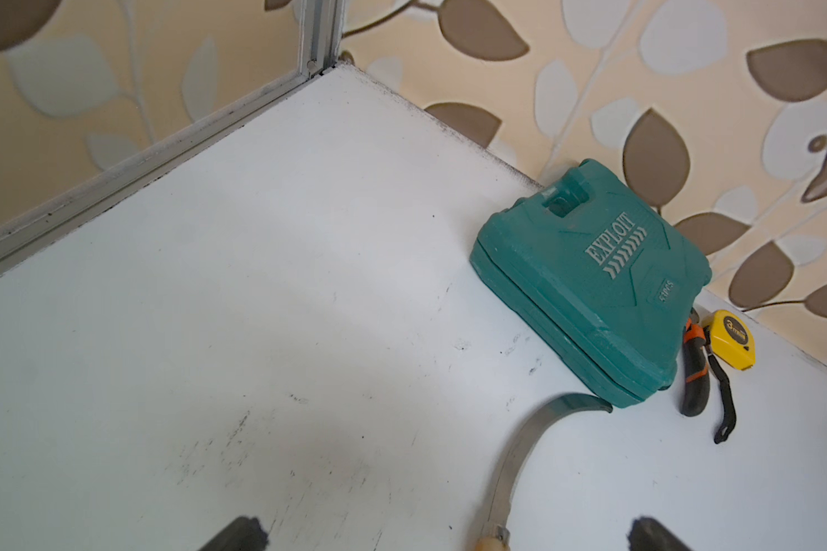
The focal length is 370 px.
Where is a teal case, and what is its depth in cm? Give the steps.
Position in the image: (602, 277)
Opposite edges: (525, 199), (677, 352)
Size in pixels = √((677 - 525)² + (352 - 199)²) = 216 px
Actual size ≈ 17.8 cm
Distance = focal length · actual size / size in pixels = 370 · 17.8 / 216 = 30.5 cm
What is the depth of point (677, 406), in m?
0.360
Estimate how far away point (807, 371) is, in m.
0.498
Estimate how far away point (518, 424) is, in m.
0.280
